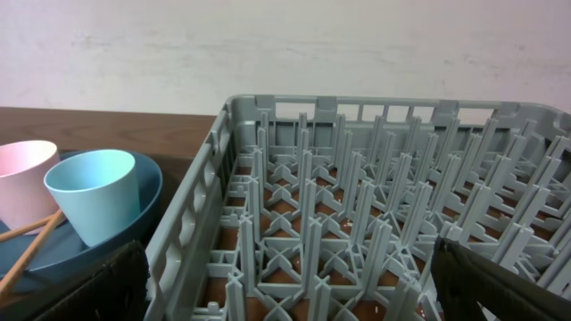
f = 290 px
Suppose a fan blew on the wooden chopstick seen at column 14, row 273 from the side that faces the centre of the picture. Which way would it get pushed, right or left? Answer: Left
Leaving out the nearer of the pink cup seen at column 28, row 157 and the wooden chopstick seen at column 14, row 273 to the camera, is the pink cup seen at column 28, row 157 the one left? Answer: Yes
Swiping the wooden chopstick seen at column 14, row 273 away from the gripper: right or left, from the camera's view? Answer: Left
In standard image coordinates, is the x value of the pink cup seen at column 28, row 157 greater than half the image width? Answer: No
